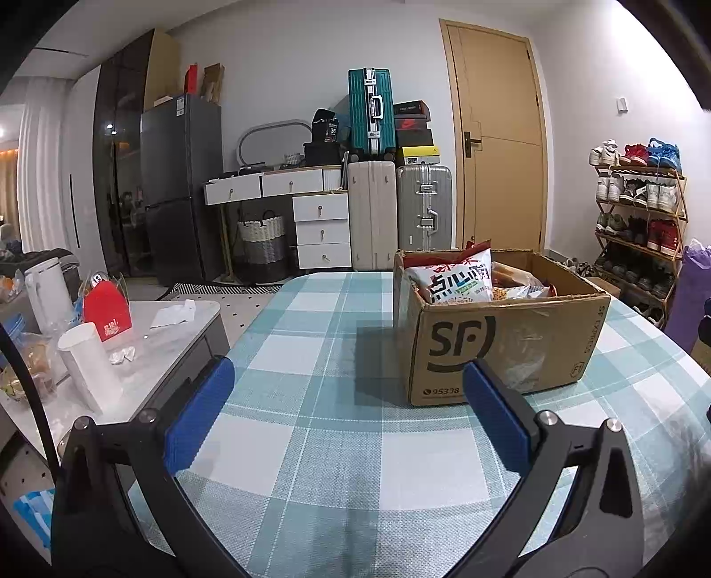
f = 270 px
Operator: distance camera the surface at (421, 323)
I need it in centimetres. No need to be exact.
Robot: 19cm
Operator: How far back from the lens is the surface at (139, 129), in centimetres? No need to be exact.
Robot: 151cm
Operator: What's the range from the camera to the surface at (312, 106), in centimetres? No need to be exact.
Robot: 187cm
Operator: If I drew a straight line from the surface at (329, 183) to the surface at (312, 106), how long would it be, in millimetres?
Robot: 828mm
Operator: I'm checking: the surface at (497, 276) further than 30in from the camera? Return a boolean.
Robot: False
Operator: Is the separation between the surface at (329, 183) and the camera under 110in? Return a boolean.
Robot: True
